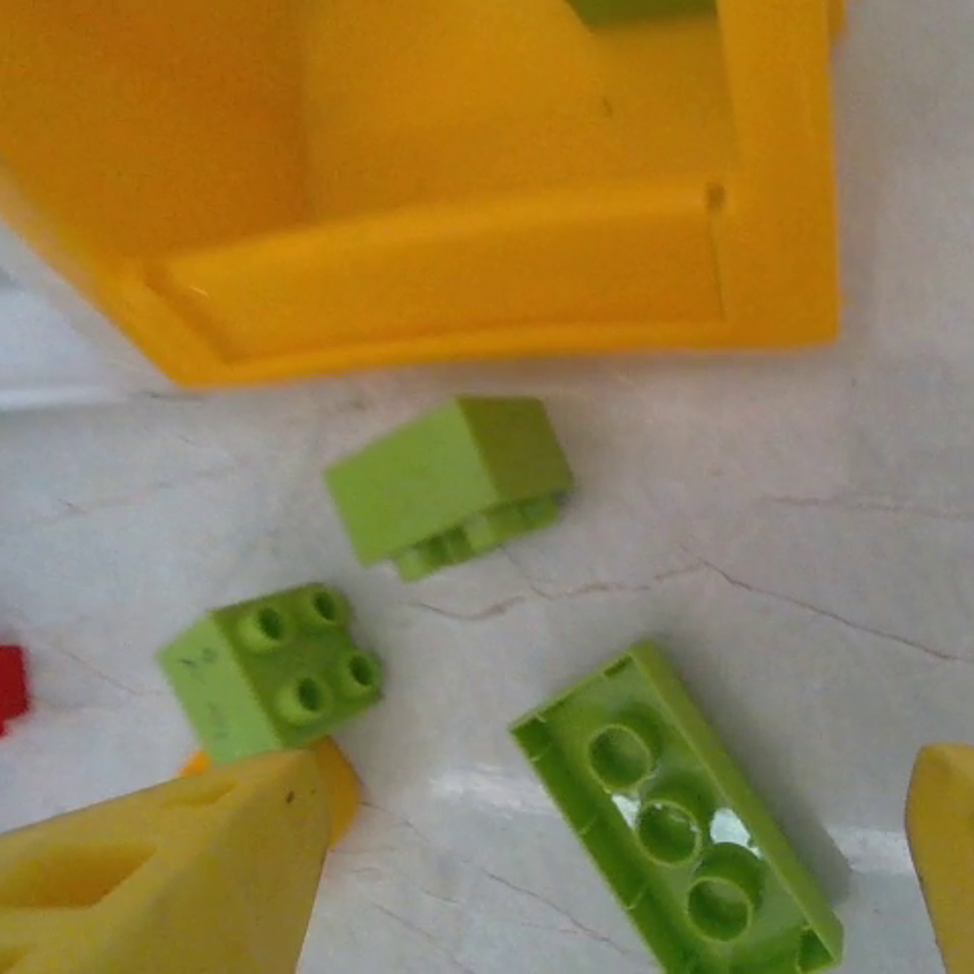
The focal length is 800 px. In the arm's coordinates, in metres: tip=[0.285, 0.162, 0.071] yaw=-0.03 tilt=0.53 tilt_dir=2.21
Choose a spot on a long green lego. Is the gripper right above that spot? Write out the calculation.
Long green lego: pixel (676, 814)
Going straight down, the gripper lands at: (722, 658)
Gap right in the image ≈ -0.007 m
Gap up in the image ≈ -0.028 m
Image right, in the arm's axes = (cos(yaw), sin(yaw)) = (cos(-0.03), sin(-0.03)) = (1.000, -0.030)
Image up, in the arm's axes = (-sin(yaw), cos(yaw)) = (0.030, 1.000)
Move = gap right * image right + gap up * image up = -0.007 * (1.000, -0.030) + (-0.028) * (0.030, 1.000) = (-0.008, -0.028) m
Target = tip + move = (0.285, 0.162) + (-0.008, -0.028) = (0.277, 0.134) m
Length of the move = sqrt((-0.008)^2 + (-0.028)^2) = 0.029 m
Lined up (within 0.02 m)? 0.029 >= 0.02, so no
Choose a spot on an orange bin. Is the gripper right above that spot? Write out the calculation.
Orange bin: pixel (512, 266)
Going straight down, the gripper lands at: (722, 658)
Gap right in the image ≈ -0.021 m
Gap up in the image ≈ 0.066 m
Image right, in the arm's axes = (cos(yaw), sin(yaw)) = (cos(-0.03), sin(-0.03)) = (1.000, -0.030)
Image up, in the arm's axes = (-sin(yaw), cos(yaw)) = (0.030, 1.000)
Move = gap right * image right + gap up * image up = -0.021 * (1.000, -0.030) + 0.066 * (0.030, 1.000) = (-0.019, 0.067) m
Target = tip + move = (0.285, 0.162) + (-0.019, 0.067) = (0.266, 0.229) m
Length of the move = sqrt((-0.019)^2 + 0.067^2) = 0.070 m
Lined up (within 0.02 m)? 0.070 >= 0.02, so no
